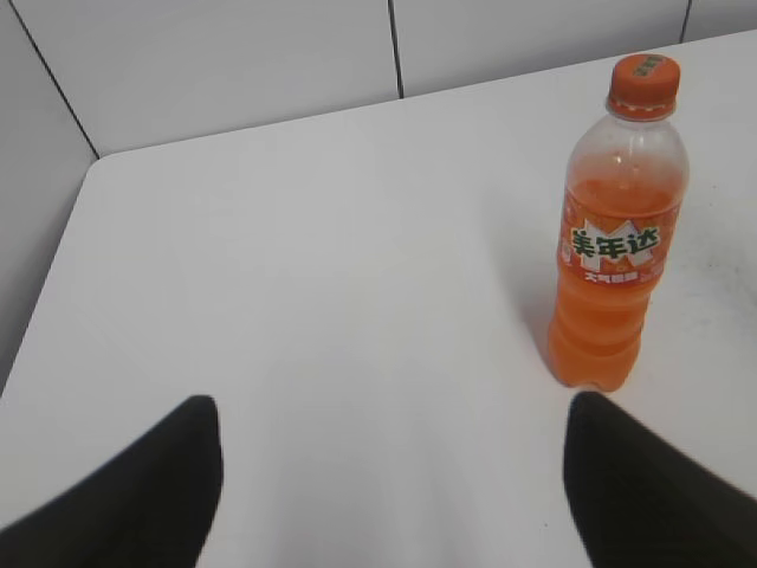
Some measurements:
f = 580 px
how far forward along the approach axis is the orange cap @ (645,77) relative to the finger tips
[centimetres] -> 17.2 centimetres.
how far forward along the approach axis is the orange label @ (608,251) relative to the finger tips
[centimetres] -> 19.2 centimetres.
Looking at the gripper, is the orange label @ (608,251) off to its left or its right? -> Right.
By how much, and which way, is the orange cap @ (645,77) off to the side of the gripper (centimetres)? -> Right: 11.3 centimetres.
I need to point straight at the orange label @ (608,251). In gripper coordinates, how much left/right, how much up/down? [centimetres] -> Right: 11.7 centimetres, down: 2.8 centimetres.
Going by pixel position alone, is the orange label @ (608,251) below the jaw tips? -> No.
